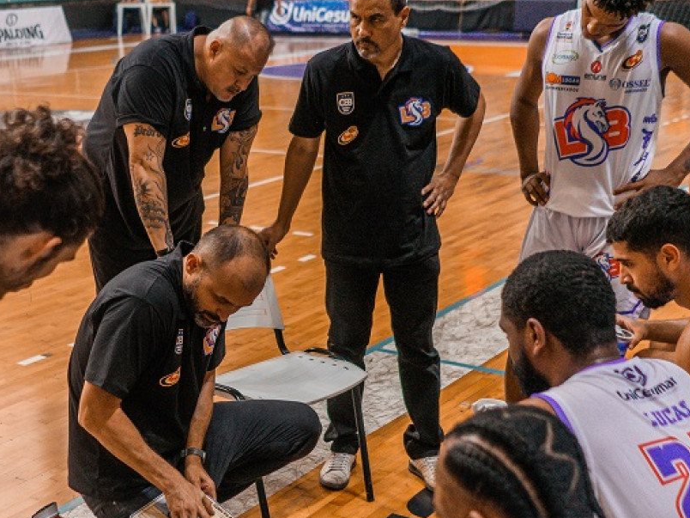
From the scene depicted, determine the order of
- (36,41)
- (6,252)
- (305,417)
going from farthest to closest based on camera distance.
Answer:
(36,41) → (305,417) → (6,252)

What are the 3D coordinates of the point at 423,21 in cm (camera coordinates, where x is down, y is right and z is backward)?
(-461, 146, -2216)

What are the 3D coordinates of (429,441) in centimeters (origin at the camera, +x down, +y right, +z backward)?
(78, 35, -467)

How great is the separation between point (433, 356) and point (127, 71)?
5.61 ft

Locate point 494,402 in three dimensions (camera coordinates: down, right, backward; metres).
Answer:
(0.68, 0.69, -5.26)

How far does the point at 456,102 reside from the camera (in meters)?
4.82

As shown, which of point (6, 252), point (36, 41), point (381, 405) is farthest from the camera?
point (36, 41)

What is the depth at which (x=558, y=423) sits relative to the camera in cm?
195

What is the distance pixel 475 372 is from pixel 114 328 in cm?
291

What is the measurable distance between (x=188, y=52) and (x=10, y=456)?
6.21 feet

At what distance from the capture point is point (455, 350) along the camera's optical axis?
614cm

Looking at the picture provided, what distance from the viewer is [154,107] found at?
430cm

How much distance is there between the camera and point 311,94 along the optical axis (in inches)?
186

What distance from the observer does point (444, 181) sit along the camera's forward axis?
472cm

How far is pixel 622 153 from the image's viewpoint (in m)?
4.90

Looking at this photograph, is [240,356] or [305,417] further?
[240,356]

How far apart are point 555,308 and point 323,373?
189cm

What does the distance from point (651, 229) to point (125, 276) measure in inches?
64.0

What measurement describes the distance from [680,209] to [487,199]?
6.29m

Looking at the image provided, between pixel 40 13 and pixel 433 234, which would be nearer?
pixel 433 234

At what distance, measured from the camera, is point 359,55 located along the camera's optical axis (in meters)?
4.61

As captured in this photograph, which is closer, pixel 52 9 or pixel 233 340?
pixel 233 340

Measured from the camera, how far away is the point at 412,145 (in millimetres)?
4682
